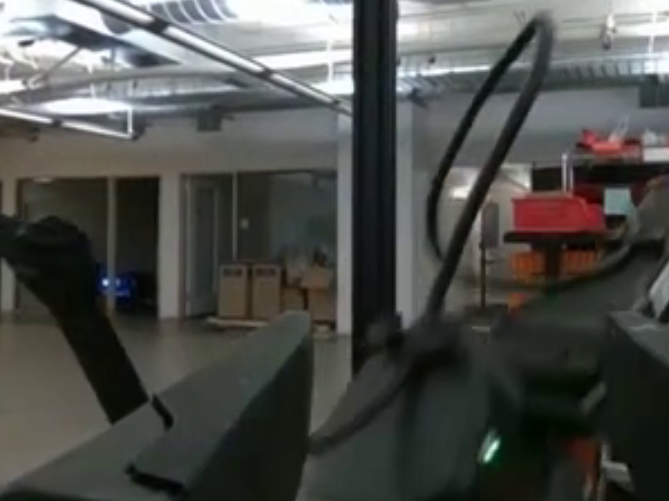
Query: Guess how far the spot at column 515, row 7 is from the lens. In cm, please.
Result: 430.6 cm.
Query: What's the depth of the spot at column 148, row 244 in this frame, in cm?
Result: 568.0 cm.
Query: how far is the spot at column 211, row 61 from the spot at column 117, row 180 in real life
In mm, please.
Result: 1413 mm.
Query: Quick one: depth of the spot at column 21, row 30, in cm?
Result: 448.0 cm.
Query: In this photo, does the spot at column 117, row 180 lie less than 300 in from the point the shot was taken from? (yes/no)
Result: Yes.
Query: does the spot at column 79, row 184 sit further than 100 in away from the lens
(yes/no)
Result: Yes.
